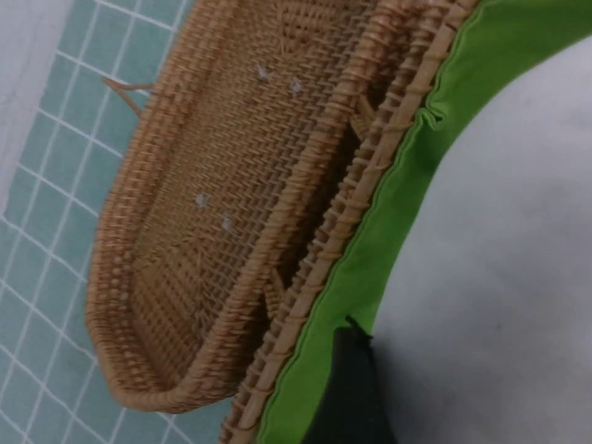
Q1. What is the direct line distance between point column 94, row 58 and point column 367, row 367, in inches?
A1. ~16.4 inches

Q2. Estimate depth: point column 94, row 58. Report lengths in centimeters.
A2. About 44.0 centimeters.

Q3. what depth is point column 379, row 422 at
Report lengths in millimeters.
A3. Close to 77 millimeters.

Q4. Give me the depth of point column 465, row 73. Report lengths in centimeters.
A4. Roughly 17.4 centimeters.

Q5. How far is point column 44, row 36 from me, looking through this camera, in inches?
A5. Maybe 17.4 inches.

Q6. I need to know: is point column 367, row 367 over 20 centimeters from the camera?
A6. No.

